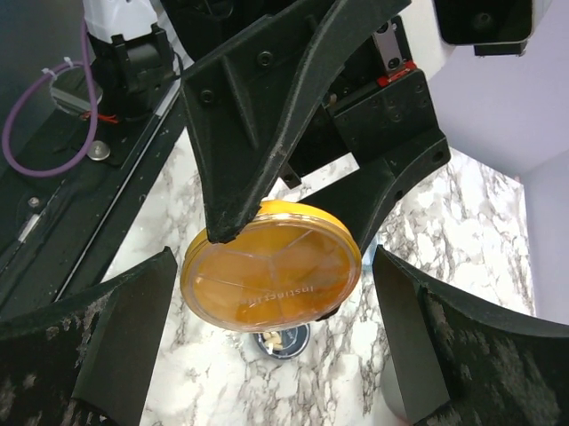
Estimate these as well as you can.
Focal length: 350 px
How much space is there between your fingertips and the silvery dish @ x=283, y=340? 33.6 cm
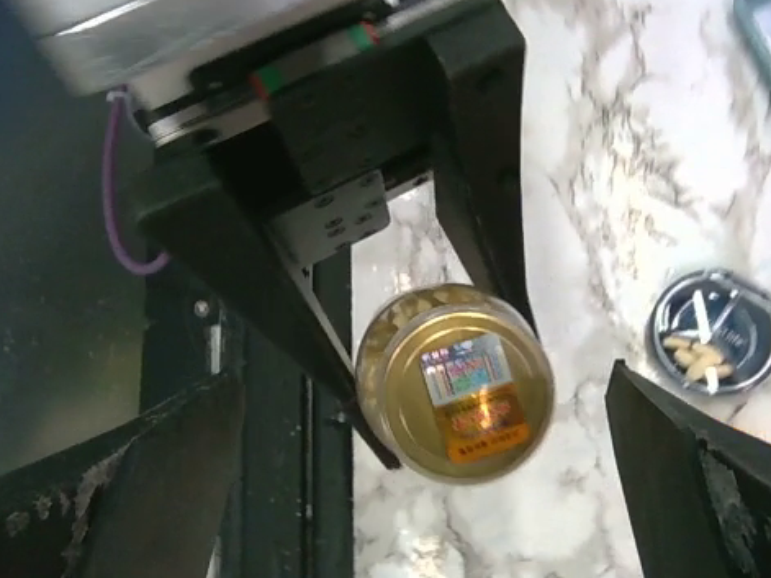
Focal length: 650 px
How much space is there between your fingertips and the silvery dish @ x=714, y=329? 28.4 cm
